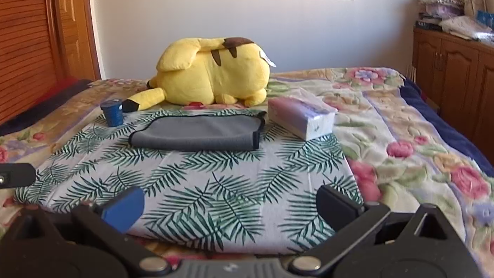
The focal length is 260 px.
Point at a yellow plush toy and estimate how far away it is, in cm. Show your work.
Position in the image: (205, 70)
Edge pixels: (196, 38), (199, 102)
Size in pixels = sqrt((199 - 196)^2 + (102 - 38)^2) = 64 px
Physical size: about 21.9 cm
Distance = focal length * physical size / size in pixels = 260 * 21.9 / 64 = 89.0 cm
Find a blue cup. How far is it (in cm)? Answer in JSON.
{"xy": [111, 109], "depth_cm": 67.5}
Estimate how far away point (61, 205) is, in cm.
37.7
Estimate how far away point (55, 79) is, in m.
0.964
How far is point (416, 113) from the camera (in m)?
0.684
